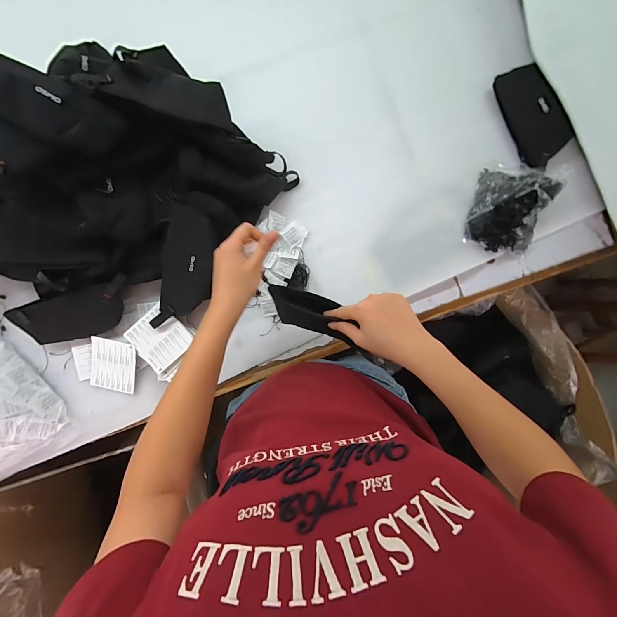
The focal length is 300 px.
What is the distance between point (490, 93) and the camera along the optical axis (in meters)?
0.595

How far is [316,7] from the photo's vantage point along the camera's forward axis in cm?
67.2

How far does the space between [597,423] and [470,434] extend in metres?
0.706

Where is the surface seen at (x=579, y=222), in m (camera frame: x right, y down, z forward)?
(0.536, -0.169, 0.591)

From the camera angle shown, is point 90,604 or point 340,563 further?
point 90,604

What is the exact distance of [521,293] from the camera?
74.5cm

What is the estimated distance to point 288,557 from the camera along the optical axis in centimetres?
18.5

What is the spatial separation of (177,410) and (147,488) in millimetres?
77

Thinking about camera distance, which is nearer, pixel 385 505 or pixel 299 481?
pixel 385 505

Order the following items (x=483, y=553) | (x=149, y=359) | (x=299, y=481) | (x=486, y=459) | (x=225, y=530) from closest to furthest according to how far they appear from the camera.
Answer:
1. (x=483, y=553)
2. (x=225, y=530)
3. (x=299, y=481)
4. (x=486, y=459)
5. (x=149, y=359)

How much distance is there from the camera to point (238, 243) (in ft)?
1.259

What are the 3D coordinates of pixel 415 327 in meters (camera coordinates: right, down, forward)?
(0.131, 0.024, 0.367)

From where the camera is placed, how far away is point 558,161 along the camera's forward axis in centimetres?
55.5

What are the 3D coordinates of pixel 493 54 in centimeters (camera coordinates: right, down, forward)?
(35.9, -49.1, 57.8)

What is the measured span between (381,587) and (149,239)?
548 mm

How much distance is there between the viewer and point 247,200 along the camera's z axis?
0.552m

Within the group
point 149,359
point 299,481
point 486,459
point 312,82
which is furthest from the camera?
point 312,82

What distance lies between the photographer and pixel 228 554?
0.186 meters

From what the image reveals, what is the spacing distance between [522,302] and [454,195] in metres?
0.347

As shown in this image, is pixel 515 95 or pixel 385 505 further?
pixel 515 95

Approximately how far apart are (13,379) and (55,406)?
0.081 metres

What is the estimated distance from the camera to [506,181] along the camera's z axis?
22.09 inches

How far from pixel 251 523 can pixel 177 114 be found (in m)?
0.528
